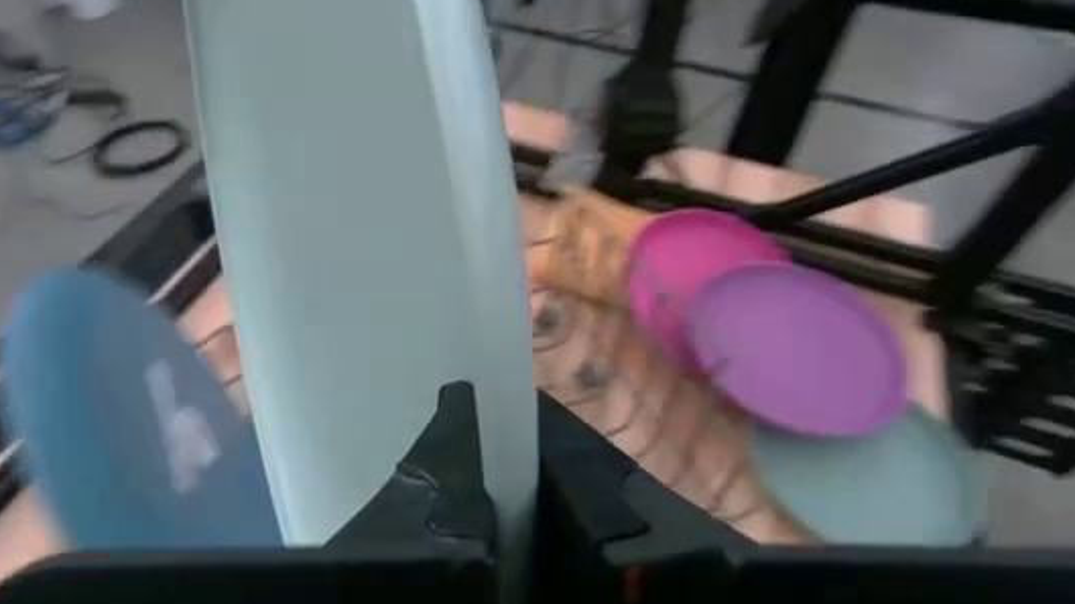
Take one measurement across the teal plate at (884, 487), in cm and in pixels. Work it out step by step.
Actual size ≈ 19.1 cm
Edge pixels: (759, 475), (980, 475)
Apparent size = 980 - 759 = 221 px
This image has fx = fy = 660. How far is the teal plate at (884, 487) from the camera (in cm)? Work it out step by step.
Depth = focal length · actual size / apparent size = 660 · 19.1 / 221 = 57.0 cm
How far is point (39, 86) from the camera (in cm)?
254.3
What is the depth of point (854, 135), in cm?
252.9
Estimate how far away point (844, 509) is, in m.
0.546
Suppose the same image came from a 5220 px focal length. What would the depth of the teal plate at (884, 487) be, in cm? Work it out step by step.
Depth = focal length · actual size / apparent size = 5220 · 19.1 / 221 = 451.1 cm
